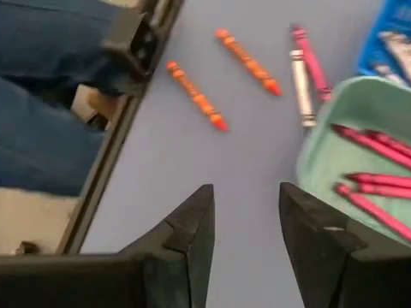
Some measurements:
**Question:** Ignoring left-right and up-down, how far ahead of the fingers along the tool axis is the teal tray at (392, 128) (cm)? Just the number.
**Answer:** 12.9

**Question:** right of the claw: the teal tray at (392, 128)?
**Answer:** Yes.

